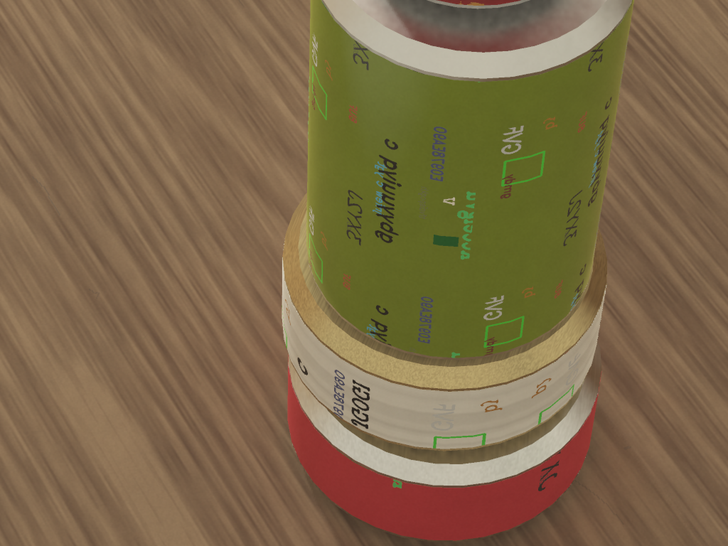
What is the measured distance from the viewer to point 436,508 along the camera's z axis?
0.667m

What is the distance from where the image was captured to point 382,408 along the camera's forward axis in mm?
647

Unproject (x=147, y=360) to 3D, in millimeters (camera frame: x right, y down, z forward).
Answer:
(-62, 25, 720)

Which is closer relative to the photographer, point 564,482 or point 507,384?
point 507,384

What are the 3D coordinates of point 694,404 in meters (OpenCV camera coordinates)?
(0.094, 0.037, 0.716)

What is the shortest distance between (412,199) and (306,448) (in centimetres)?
12.0

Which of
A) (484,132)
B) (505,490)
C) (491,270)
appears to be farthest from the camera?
(505,490)

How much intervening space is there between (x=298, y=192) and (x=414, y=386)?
14.0cm

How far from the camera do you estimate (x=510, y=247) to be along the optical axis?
0.599 m

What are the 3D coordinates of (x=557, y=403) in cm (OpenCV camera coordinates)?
(5.1, 3.4, 66.1)

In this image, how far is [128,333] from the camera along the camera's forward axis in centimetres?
72.6

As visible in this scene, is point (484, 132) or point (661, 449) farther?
point (661, 449)

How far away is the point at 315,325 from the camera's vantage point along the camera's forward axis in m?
0.645

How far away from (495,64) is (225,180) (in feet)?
0.737

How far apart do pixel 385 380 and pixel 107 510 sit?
98 mm

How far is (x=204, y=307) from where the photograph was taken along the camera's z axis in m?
0.733

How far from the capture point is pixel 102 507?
68.8 centimetres

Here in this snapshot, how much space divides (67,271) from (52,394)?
44 millimetres

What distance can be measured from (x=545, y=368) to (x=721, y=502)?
8.4 cm

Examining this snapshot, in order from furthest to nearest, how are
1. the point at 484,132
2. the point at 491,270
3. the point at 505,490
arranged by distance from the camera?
the point at 505,490 → the point at 491,270 → the point at 484,132

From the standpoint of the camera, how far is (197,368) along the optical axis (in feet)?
2.358

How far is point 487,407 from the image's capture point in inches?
25.32
